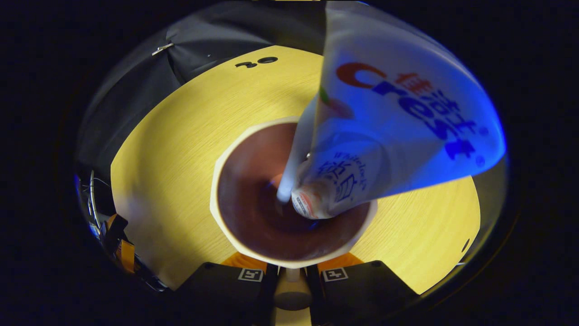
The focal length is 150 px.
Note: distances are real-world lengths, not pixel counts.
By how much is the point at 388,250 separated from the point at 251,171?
206mm

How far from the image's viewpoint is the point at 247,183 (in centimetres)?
10.4

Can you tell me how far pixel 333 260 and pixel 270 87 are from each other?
1.036 ft

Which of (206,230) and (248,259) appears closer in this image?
(248,259)

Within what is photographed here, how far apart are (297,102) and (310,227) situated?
21.9 centimetres

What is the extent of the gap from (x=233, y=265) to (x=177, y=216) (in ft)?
0.56

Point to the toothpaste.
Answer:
[398,122]

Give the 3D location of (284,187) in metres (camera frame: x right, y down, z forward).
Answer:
(-0.004, 0.017, 0.108)

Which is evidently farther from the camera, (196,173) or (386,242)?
(196,173)

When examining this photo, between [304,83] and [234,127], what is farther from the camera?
[304,83]

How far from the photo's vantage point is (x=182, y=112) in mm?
247

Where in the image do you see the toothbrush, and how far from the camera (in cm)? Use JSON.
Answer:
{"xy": [296, 158], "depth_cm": 8.2}

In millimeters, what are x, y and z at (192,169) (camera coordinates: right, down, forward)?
(-153, 4, 192)

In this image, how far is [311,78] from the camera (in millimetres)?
258

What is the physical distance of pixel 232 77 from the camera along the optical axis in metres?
0.28

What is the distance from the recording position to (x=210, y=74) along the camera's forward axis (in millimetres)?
307

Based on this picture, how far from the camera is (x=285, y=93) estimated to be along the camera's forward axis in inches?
9.42

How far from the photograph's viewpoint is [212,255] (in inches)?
5.65

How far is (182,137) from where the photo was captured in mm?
219
